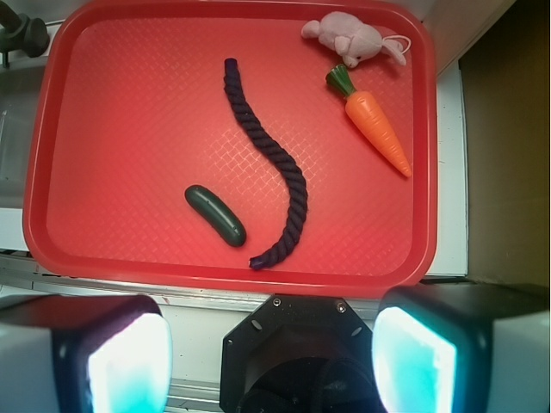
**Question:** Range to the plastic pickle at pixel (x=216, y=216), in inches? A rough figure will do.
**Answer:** I'd say 11 in.

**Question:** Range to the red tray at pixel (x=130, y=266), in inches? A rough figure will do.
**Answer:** I'd say 11 in.

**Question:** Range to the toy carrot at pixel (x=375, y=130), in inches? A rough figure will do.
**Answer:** I'd say 11 in.

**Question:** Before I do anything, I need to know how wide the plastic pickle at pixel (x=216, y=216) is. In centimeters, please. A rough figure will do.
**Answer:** About 2 cm, judging by the image.

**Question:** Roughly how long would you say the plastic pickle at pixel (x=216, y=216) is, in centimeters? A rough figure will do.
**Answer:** 8 cm or so.

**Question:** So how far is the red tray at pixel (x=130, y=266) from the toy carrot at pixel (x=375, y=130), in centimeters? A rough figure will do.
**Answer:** Roughly 28 cm.

